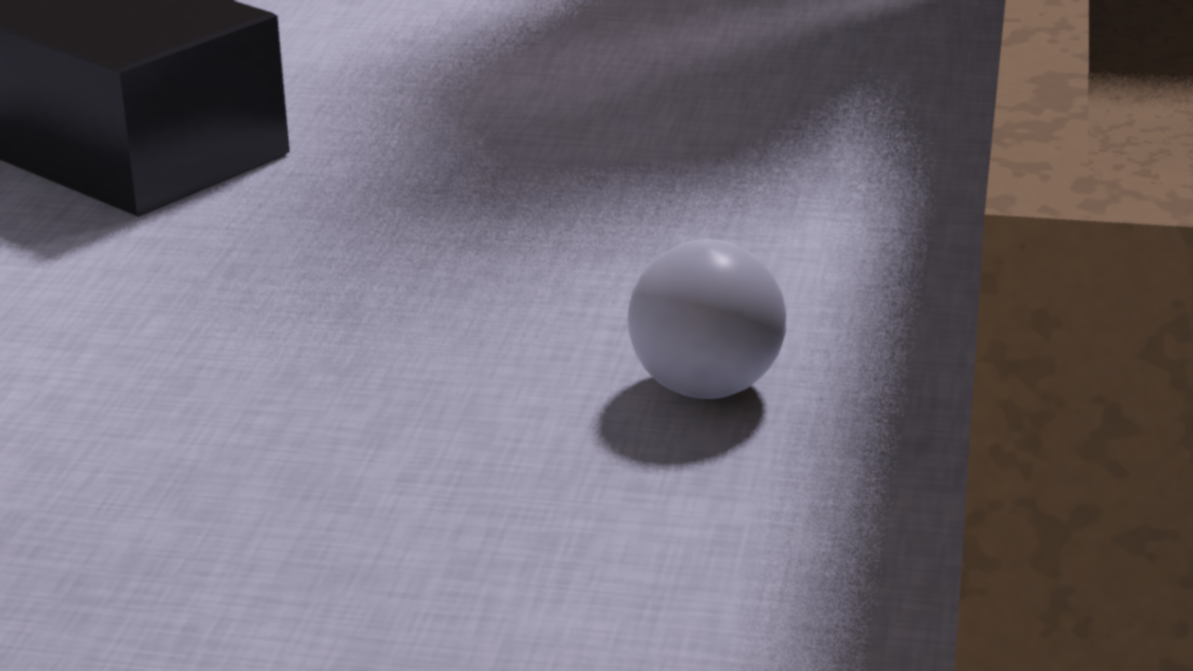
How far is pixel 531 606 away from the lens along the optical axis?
317 mm

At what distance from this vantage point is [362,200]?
439 millimetres

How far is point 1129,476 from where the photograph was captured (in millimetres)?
151

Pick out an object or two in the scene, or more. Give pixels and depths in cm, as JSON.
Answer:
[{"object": "ball", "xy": [706, 319], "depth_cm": 35.2}]

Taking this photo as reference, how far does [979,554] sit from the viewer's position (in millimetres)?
156

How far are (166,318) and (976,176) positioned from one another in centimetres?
15.8

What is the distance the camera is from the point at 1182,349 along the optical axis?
0.479 ft

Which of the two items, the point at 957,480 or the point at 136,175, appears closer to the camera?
the point at 957,480

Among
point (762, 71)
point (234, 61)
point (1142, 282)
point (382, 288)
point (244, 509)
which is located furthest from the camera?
point (762, 71)

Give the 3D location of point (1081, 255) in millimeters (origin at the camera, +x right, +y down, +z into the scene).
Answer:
(31, -5, 144)

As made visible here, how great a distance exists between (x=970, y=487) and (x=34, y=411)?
0.244 m

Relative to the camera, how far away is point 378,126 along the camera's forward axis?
0.471 metres

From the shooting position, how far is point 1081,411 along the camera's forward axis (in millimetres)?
149

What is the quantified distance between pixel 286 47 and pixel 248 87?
0.232 ft

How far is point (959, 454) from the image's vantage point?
1.151 feet

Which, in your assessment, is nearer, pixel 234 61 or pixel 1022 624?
pixel 1022 624

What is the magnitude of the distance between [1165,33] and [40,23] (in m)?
0.240

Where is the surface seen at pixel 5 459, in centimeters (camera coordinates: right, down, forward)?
(-9.2, 1.9, 35.5)
